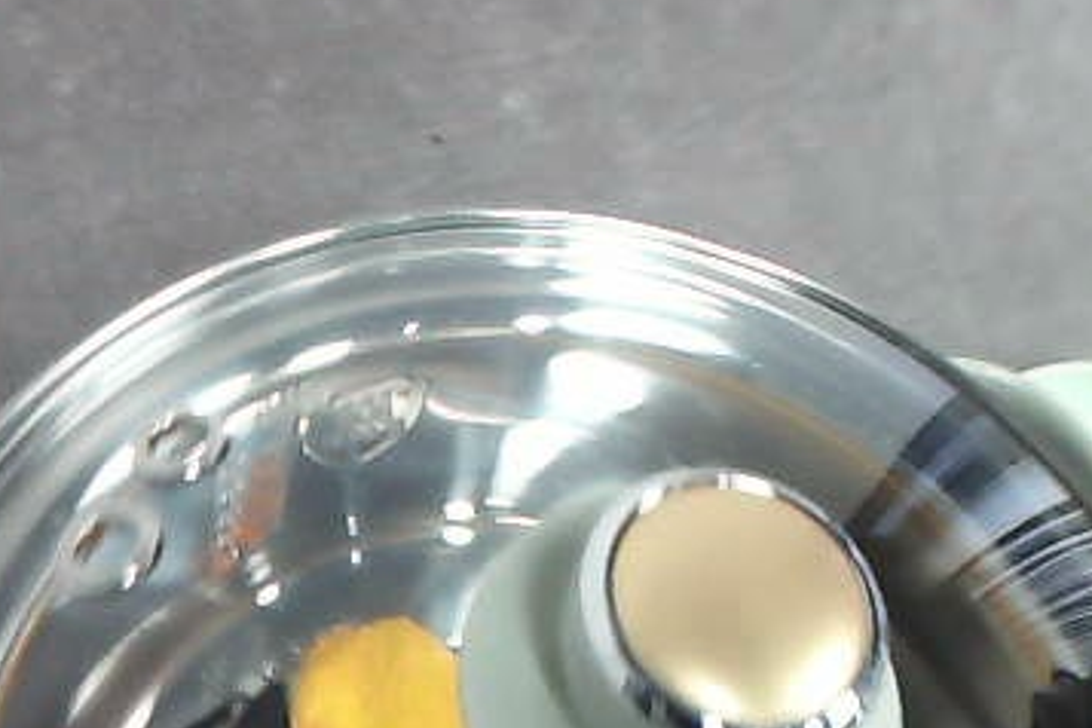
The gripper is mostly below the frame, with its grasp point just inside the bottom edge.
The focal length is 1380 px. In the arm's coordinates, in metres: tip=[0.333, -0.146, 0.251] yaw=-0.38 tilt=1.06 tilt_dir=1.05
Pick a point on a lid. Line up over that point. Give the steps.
Lid: at (429, 503)
Spot straight below the gripper: below the image
Gap right in the image ≈ -0.019 m
Gap up in the image ≈ 0.132 m
Image right, in the arm's axes = (cos(yaw), sin(yaw)) = (cos(-0.38), sin(-0.38)) = (0.929, -0.371)
Image up, in the arm's axes = (-sin(yaw), cos(yaw)) = (0.371, 0.929)
Move = gap right · image right + gap up · image up = -0.019 · (0.929, -0.371) + 0.132 · (0.371, 0.929) = (0.031, 0.130) m
Goal = tip + move = (0.333, -0.146) + (0.031, 0.130) = (0.364, -0.016) m
Distance to move = √(0.031² + 0.130²) = 0.134 m
Lined up before the move (within 0.02 m)? 0.134 ≥ 0.02, so no
